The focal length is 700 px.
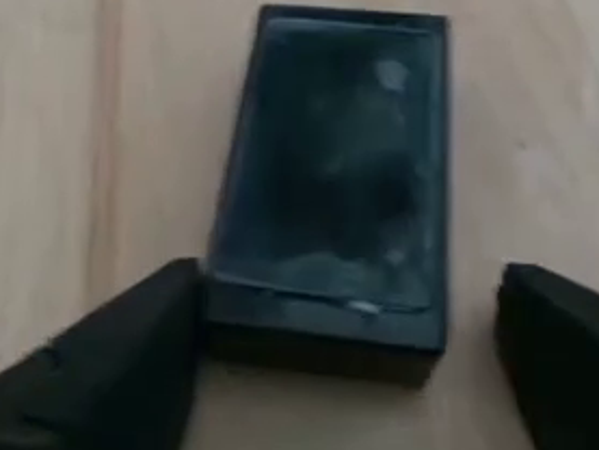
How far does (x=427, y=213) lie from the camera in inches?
3.50

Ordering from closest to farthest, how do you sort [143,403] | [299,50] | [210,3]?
[143,403]
[299,50]
[210,3]

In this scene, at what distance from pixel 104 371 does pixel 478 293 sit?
0.06 metres

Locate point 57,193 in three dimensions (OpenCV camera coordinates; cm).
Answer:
(-3.5, -0.5, 10.0)

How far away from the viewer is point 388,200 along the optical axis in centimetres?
8.9

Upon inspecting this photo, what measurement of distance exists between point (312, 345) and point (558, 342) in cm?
3.0

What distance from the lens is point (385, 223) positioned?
88 mm

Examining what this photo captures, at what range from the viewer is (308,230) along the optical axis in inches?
3.41

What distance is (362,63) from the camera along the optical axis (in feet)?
0.33

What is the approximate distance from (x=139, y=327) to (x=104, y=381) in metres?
0.01

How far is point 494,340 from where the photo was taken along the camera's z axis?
99 millimetres

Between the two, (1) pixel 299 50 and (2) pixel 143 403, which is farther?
(1) pixel 299 50

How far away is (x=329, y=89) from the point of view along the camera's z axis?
97mm

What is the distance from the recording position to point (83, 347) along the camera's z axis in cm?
7.4

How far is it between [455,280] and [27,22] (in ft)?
0.28

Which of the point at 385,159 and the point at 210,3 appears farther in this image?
the point at 210,3

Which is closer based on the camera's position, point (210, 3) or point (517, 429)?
point (517, 429)

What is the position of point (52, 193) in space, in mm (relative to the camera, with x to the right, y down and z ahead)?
(-36, -5, 100)

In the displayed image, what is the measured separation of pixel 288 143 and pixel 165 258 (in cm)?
2.3

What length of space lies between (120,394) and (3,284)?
0.108ft

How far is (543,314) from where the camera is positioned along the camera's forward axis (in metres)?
0.09

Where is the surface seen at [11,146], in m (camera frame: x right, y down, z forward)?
(-0.043, -0.012, 0.103)

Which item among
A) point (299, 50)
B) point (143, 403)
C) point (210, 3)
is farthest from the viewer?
point (210, 3)
